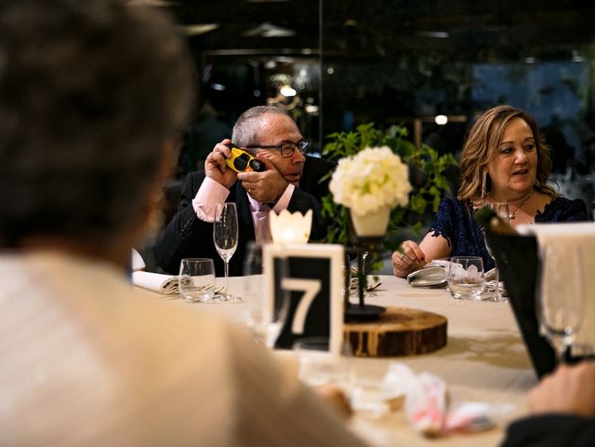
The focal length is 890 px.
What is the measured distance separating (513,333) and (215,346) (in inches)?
56.8

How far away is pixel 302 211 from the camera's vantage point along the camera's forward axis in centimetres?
360

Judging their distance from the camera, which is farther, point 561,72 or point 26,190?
point 561,72

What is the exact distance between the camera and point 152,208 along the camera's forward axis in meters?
1.22

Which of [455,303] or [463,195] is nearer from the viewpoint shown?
[455,303]

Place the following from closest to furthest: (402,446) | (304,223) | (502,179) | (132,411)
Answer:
(132,411)
(402,446)
(304,223)
(502,179)

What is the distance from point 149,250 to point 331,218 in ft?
10.4

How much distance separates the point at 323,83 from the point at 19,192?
5.40 metres

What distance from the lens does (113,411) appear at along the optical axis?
0.94m

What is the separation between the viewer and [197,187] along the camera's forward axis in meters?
3.80

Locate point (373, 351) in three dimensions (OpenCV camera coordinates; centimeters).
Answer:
(17, 29, 202)

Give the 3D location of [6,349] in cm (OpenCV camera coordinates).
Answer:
(-33, 14, 100)

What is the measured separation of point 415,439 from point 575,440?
1.04ft

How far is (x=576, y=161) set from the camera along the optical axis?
616 cm

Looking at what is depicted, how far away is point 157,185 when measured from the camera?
1173 mm

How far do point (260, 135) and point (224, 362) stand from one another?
3043 millimetres

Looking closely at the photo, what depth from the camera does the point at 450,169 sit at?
19.0 ft

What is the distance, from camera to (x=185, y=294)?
2.78 meters

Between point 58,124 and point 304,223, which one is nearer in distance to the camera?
point 58,124

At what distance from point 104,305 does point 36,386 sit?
0.11 metres

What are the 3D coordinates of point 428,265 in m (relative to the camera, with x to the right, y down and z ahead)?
(0.47, 0.15, 3.19)

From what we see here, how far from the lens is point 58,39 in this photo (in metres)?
0.97

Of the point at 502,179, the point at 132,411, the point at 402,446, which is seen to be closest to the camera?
the point at 132,411
